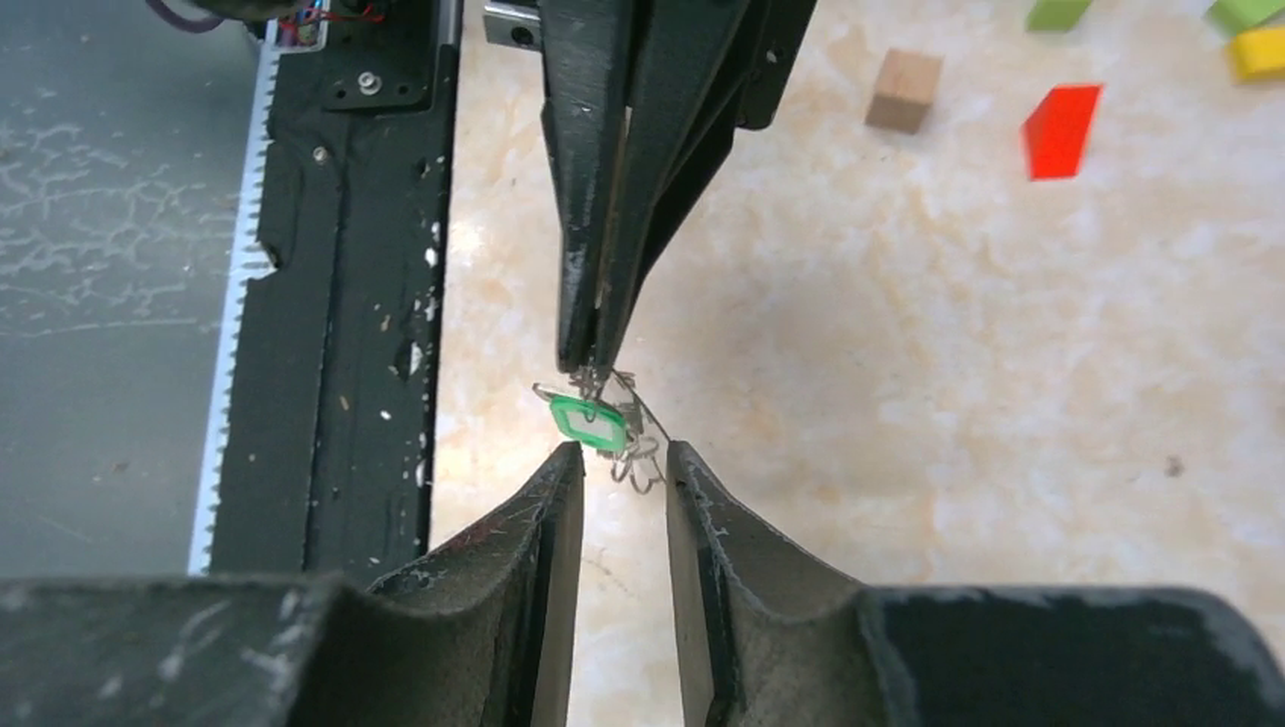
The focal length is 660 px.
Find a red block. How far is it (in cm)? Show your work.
Pixel: (1055, 129)
Endpoints: (1042, 178), (1068, 85)
Size in the image = √((1068 - 1042)² + (178 - 85)²) = 97 px
Physical size ≈ 4.8 cm
Depth = focal length · physical size / size in the image = 660 · 4.8 / 97 = 32.7 cm
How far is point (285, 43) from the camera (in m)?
0.425
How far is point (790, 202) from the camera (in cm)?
37.4
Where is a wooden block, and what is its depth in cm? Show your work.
Pixel: (912, 68)
Endpoints: (876, 84), (933, 98)
Size in the image = √((933 - 876)² + (98 - 84)²) = 59 px
Physical size ≈ 3.1 cm
Depth = focal length · physical size / size in the image = 660 · 3.1 / 59 = 34.7 cm
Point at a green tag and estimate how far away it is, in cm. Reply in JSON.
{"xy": [591, 423], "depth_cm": 16.3}
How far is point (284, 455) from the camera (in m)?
0.360
